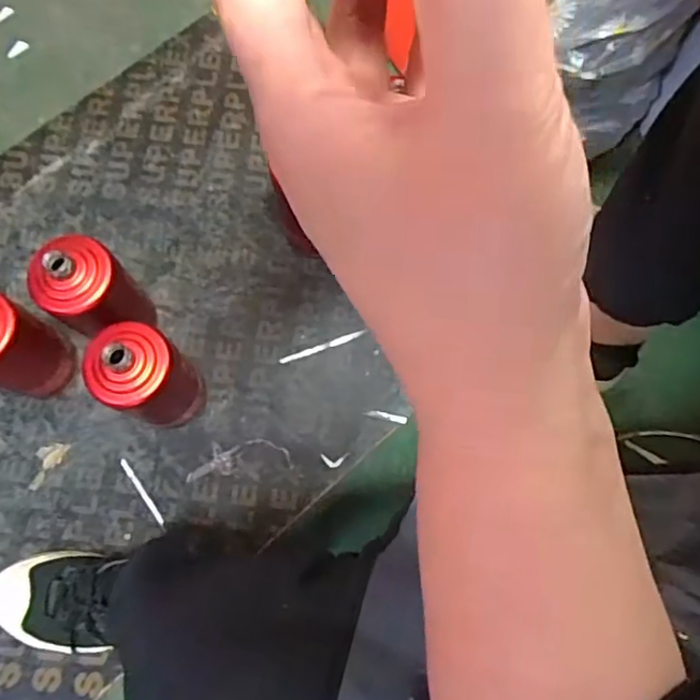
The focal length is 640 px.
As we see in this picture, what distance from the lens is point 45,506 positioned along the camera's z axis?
0.72 meters

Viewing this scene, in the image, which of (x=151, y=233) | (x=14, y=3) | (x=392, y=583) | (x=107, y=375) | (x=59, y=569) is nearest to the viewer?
(x=392, y=583)

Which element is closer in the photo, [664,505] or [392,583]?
[392,583]

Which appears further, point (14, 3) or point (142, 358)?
point (14, 3)

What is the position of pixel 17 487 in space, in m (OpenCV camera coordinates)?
(-0.377, 0.156, 0.723)

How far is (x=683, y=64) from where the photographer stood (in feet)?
2.68

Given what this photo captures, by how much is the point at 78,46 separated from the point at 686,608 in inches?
43.66

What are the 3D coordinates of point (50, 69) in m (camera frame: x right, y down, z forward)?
(-0.472, -0.443, 1.006)

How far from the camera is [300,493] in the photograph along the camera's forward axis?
0.70 m

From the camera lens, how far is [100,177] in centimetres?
82.1

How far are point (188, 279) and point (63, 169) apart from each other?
228 mm

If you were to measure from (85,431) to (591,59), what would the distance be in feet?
2.36

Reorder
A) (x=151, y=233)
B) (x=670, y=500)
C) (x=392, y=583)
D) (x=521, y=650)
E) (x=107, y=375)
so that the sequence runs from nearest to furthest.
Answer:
(x=521, y=650) → (x=392, y=583) → (x=670, y=500) → (x=107, y=375) → (x=151, y=233)

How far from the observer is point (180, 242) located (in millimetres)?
796

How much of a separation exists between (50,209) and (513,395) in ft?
2.65

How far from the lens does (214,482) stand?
2.362 ft

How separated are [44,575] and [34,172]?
1.632 feet

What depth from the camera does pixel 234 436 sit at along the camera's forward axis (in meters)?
0.73

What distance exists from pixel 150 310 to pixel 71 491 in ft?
0.74

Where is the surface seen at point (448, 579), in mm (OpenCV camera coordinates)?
(24, 55, 154)

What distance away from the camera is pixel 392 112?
0.453 feet

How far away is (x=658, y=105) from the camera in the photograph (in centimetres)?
88.5
